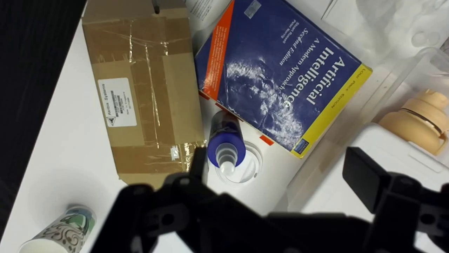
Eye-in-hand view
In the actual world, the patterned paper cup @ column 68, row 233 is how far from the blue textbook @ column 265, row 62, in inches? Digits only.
16.5
